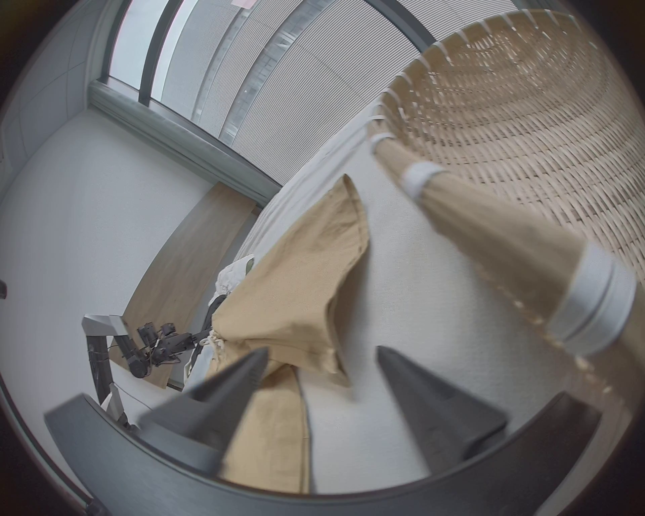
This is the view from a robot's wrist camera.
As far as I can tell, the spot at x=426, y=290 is 0.091 metres from the camera.
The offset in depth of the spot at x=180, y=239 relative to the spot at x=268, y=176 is -0.312 metres.
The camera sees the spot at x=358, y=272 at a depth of 0.147 metres.
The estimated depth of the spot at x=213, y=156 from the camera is 1.051 metres.
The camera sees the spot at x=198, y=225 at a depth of 1.072 metres.
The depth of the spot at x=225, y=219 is 1.216 metres.
